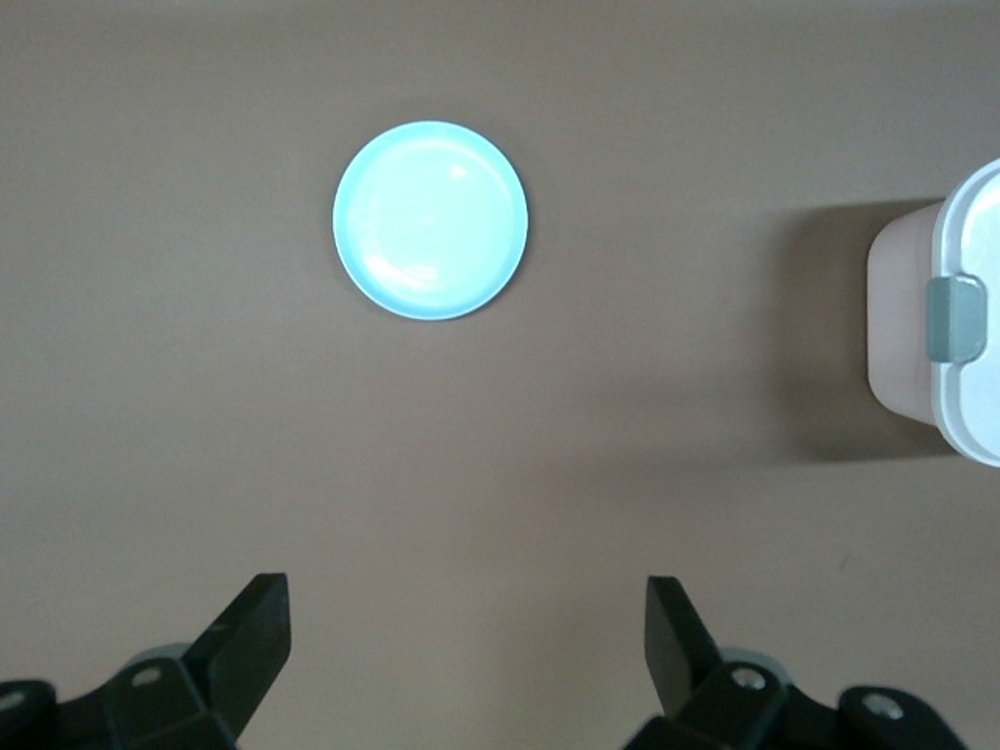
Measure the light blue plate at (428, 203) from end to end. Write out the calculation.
Actual size: about 18.5 cm
Opposite edges: (430, 122), (430, 319)
Size in pixels = 319 - 122 = 197 px
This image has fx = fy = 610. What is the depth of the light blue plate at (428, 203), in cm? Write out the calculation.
Distance = focal length * actual size / size in pixels = 610 * 18.5 / 197 = 57.3 cm
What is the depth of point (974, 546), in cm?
62.8
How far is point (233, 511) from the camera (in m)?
0.620
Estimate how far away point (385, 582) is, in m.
0.629
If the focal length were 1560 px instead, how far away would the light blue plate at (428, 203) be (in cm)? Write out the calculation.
Distance = focal length * actual size / size in pixels = 1560 * 18.5 / 197 = 146.5 cm
